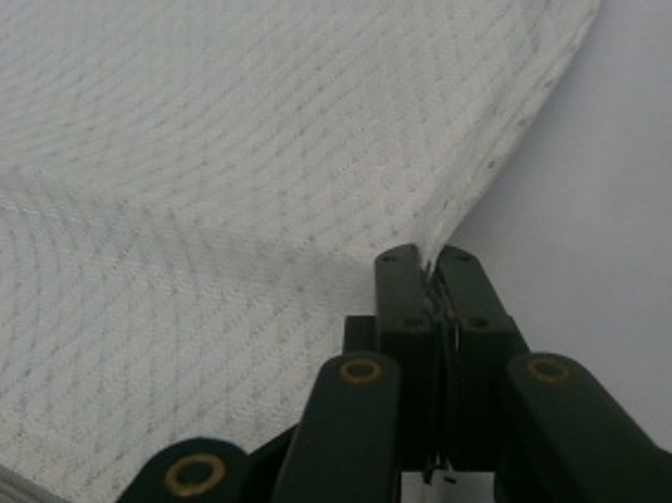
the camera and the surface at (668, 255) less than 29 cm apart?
yes
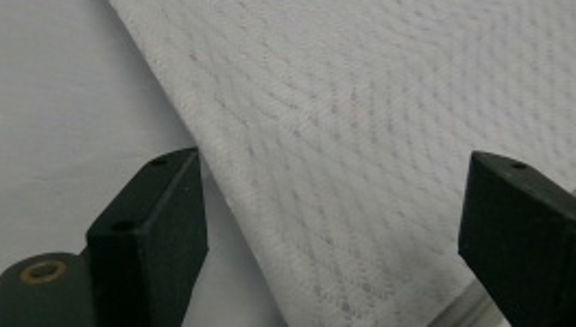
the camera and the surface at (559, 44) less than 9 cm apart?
no
